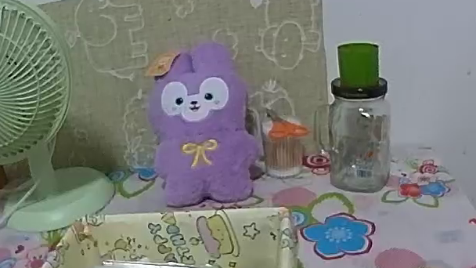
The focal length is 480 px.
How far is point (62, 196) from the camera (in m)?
0.646
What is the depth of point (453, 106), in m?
0.699
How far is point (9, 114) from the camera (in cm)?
50.4
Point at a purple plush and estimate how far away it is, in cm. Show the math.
Pixel: (196, 107)
Edge pixels: (154, 129), (244, 119)
Span in pixels = sqrt((244 - 154)**2 + (129 - 119)**2) = 91 px
Actual span ~ 12.0 cm
Distance from the camera = focal length * actual span / span in pixels = 480 * 12.0 / 91 = 63.3 cm
